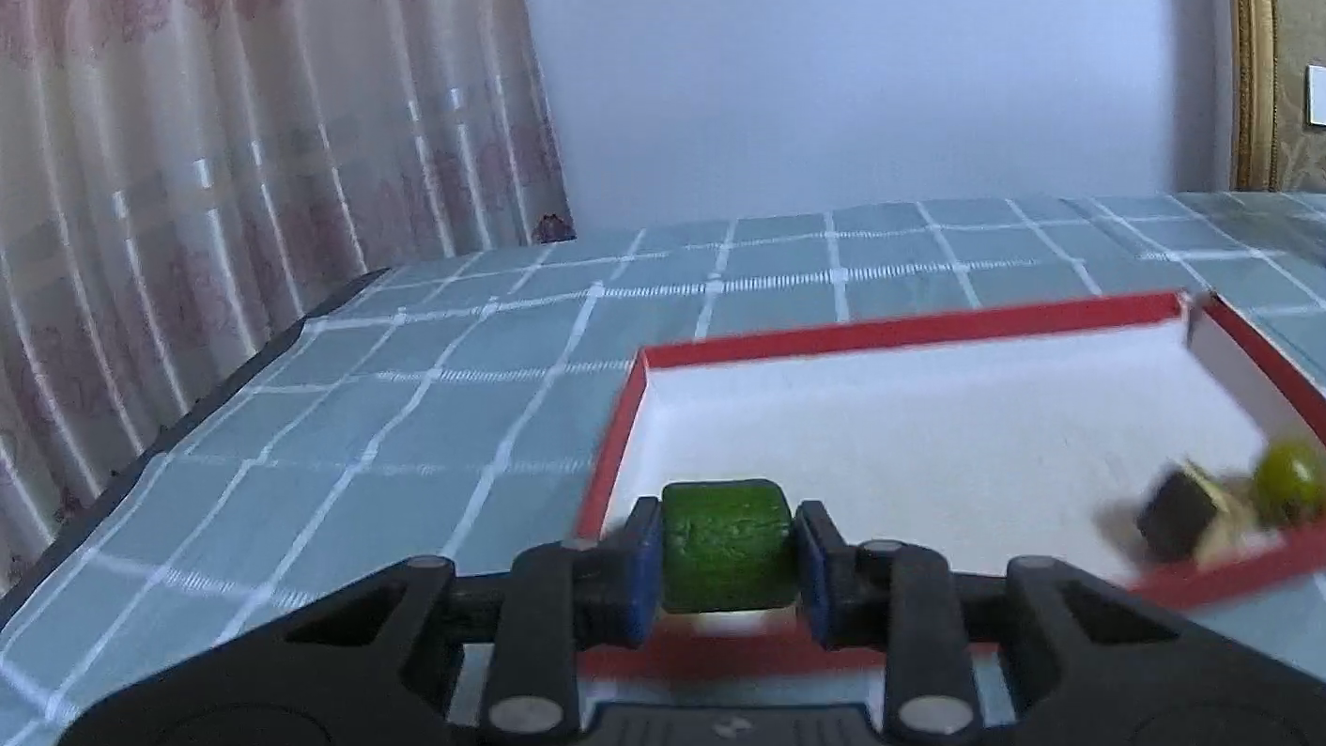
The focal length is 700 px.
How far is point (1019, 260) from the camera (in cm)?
49.8
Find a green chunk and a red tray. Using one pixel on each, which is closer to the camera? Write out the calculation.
Green chunk: at (724, 545), depth ≈ 14.0 cm
Red tray: at (902, 326), depth ≈ 35.8 cm
Depths: 14.0 < 35.8
Closer: green chunk
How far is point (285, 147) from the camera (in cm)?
81.3
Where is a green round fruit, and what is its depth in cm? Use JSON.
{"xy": [1294, 481], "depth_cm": 20.4}
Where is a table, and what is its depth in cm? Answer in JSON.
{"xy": [395, 390], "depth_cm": 43.0}
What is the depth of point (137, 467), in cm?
36.9
